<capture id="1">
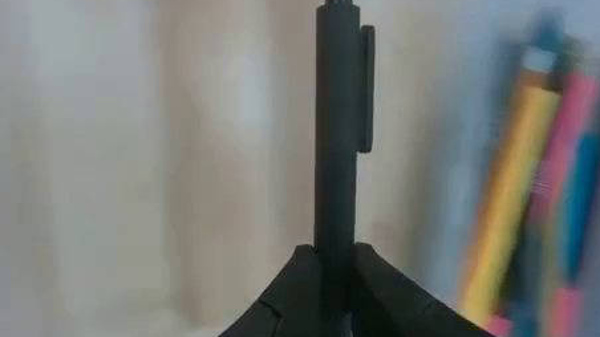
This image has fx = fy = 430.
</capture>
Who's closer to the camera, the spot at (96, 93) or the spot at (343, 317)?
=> The spot at (343, 317), it seems.
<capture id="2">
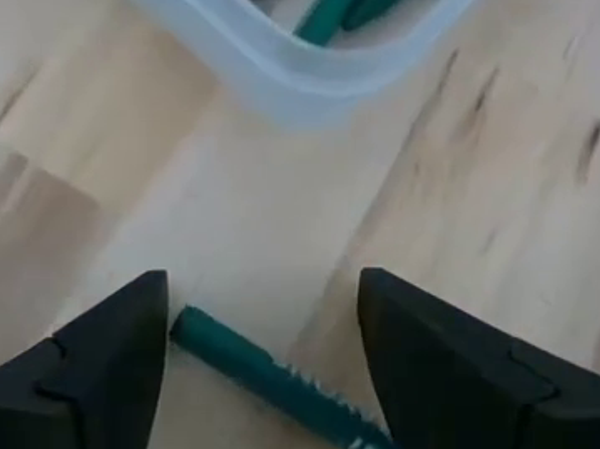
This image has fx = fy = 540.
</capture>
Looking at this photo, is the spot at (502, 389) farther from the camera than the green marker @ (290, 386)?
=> no
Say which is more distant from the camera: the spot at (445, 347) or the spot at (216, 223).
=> That's the spot at (216, 223).
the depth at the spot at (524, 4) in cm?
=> 14.7 cm or so.
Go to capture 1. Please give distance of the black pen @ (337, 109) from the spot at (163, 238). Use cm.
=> It's about 10.9 cm.
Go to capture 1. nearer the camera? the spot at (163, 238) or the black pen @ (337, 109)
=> The black pen @ (337, 109) sits closer.
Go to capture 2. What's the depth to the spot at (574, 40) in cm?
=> Around 14.6 cm.
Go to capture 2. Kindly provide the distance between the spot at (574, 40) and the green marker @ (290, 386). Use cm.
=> About 11.2 cm apart.
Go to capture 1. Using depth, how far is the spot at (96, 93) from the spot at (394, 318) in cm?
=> approx 13.7 cm
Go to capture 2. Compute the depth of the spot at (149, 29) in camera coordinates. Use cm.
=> The camera is 12.8 cm from the spot at (149, 29).
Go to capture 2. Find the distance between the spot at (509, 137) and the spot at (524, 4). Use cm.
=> Around 4.0 cm.
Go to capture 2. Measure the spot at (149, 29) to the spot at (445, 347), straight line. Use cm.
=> Estimated: 9.9 cm.
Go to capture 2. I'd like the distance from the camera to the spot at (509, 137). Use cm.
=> About 13.4 cm.
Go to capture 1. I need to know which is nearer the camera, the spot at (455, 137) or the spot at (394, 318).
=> The spot at (394, 318) is closer to the camera.
